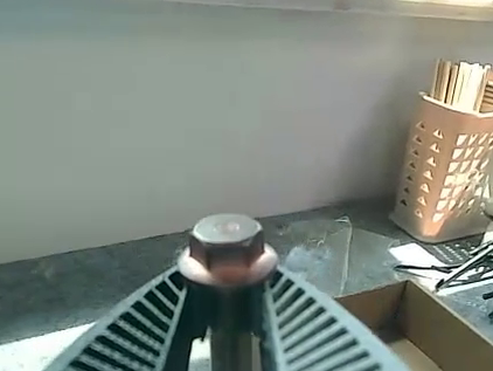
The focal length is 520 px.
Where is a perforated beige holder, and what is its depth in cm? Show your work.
Position in the image: (452, 141)
Edges: (404, 161), (486, 179)
Span in pixels = sqrt((486 - 404)^2 + (179 - 161)^2) = 84 px
Actual span ≈ 9.2 cm
Depth = focal length * actual span / span in pixels = 520 * 9.2 / 84 = 57.0 cm
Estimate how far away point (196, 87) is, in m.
0.506
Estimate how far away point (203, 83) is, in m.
0.508
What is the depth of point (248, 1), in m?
0.464
